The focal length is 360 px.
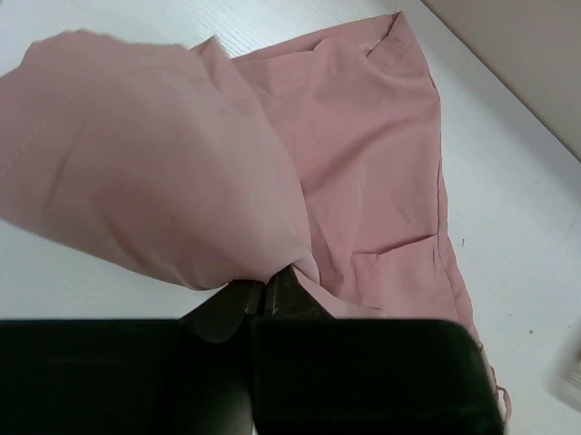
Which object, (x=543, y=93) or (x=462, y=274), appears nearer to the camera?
(x=543, y=93)

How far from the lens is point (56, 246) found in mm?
322

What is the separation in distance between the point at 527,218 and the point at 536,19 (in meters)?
0.253

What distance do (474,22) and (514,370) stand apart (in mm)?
479

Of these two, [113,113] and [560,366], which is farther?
[560,366]

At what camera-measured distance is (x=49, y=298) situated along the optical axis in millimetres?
333

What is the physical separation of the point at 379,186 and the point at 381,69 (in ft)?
0.390

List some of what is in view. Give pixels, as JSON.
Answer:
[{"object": "fabric", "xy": [182, 172]}]

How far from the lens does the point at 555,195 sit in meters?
0.454

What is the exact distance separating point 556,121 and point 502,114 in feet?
0.207

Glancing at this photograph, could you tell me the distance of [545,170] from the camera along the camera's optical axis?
0.439 meters

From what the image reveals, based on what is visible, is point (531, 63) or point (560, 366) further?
point (560, 366)

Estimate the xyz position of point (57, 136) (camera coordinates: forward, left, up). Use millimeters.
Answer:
(174, 112, 42)

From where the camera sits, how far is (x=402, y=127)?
376mm

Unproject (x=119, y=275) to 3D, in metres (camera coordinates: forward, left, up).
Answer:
(0.343, 0.159, -0.053)

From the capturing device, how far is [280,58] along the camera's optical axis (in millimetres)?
317

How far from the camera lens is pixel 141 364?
0.032 m

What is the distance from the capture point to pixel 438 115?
0.373 meters
